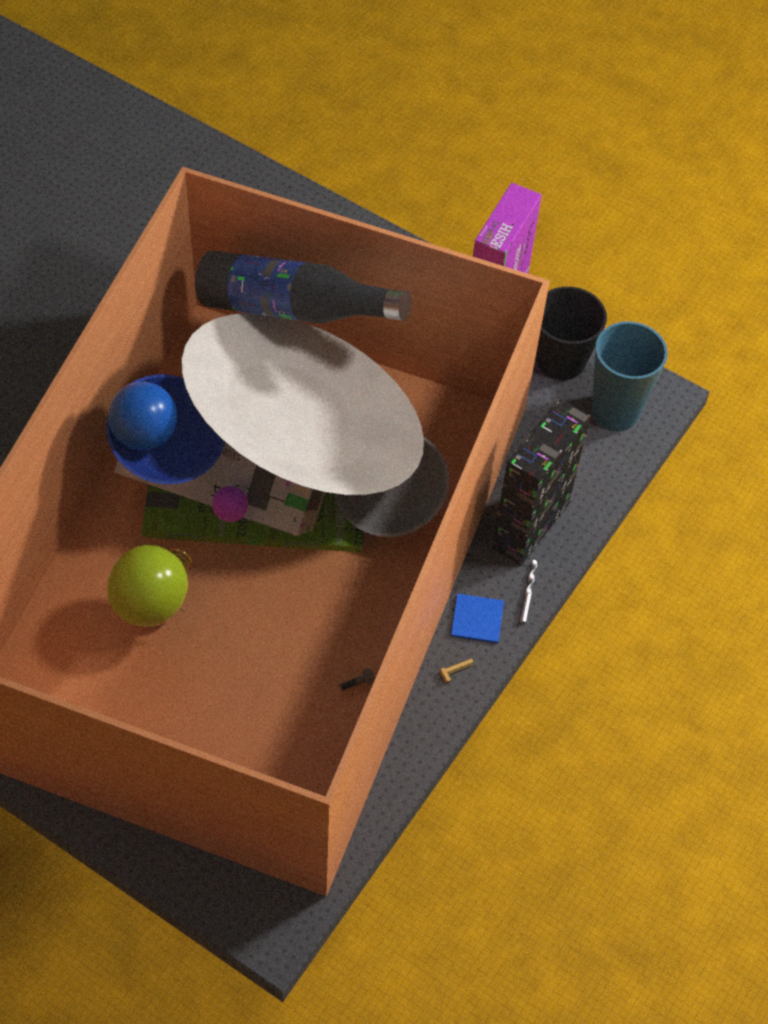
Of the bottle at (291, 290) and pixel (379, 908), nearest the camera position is the bottle at (291, 290).
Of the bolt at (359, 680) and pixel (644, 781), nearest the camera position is the bolt at (359, 680).
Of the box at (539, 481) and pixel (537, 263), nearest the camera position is the box at (539, 481).
